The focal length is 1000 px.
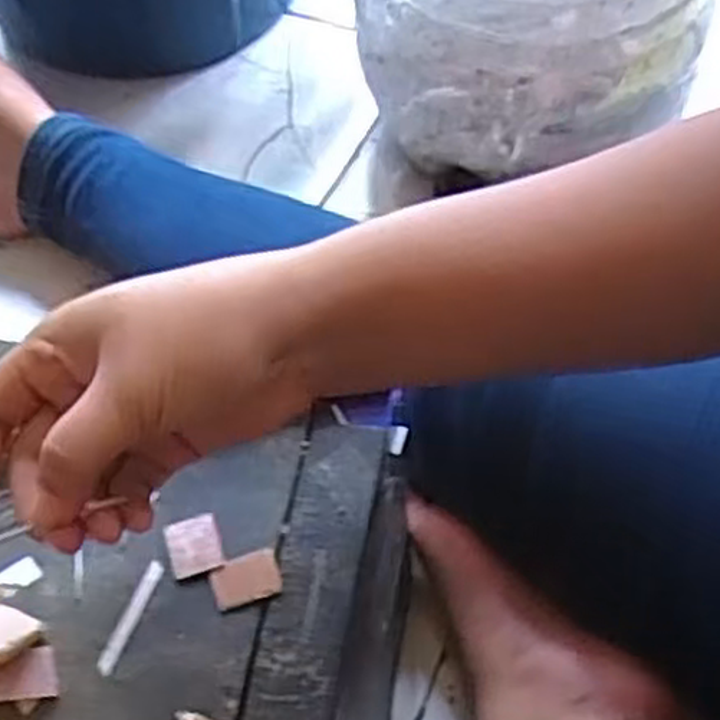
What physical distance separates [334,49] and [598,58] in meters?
0.288

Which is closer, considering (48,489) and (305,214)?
(48,489)

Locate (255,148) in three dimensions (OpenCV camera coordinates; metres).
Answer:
(-0.079, -0.158, 0.808)

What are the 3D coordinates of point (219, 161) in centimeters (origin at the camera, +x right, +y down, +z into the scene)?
(-10.7, -14.9, 81.0)

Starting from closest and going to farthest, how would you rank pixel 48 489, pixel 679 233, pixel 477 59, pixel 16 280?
pixel 48 489
pixel 679 233
pixel 477 59
pixel 16 280

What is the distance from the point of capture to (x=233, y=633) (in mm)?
360

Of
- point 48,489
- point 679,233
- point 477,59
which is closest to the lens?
point 48,489

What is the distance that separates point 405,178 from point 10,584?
535mm

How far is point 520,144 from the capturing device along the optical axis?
0.670 meters

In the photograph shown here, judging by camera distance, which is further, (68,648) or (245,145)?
(245,145)

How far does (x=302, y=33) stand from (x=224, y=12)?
3.09 inches

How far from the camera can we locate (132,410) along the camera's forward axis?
0.993ft

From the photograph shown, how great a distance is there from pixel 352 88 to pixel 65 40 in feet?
0.723

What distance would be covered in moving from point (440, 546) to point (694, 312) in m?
0.227

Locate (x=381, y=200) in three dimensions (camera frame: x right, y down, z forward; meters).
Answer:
(0.021, -0.135, 0.901)

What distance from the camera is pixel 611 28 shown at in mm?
613

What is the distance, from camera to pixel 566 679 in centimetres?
48.2

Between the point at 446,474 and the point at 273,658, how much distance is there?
0.659ft

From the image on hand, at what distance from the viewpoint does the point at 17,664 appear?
35.4cm

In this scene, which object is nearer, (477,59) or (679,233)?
(679,233)

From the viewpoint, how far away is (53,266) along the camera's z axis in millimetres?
763

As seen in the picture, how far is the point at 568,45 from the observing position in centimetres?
62.3

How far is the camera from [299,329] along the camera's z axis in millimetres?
315
